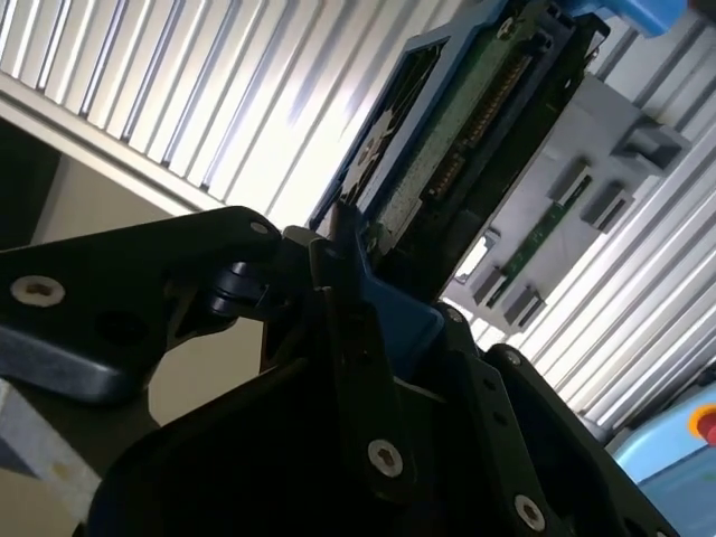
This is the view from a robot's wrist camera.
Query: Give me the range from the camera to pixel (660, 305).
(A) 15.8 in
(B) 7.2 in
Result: (A)
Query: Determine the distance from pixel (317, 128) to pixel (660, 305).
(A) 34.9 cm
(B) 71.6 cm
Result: (A)
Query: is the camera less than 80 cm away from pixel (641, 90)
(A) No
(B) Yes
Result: (B)
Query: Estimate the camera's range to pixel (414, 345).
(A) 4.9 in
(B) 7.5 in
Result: (A)
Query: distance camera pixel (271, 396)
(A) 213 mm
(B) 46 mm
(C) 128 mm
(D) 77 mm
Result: (D)
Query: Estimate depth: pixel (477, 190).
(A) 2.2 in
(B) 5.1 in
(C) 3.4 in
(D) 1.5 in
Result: (B)
